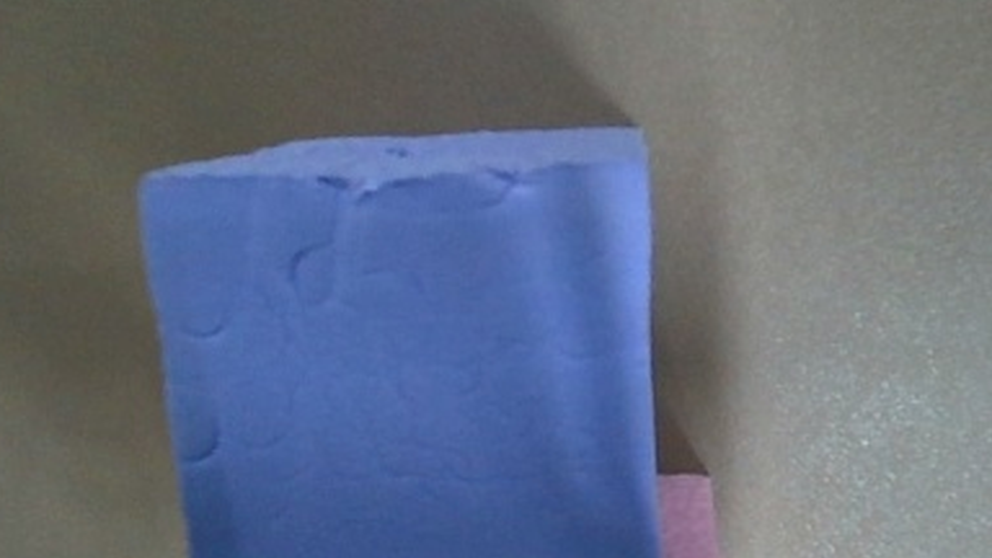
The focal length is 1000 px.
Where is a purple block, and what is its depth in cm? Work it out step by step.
Location: (409, 365)
Edges: (168, 400), (650, 384)
Size in pixels = sqrt((650 - 168)^2 + (400 - 384)^2) = 482 px
True size ≈ 5.3 cm
Distance from the camera = focal length * true size / size in pixels = 1000 * 5.3 / 482 = 11.0 cm
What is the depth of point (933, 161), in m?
0.162
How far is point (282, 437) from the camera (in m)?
0.109
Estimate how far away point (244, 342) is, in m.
0.107
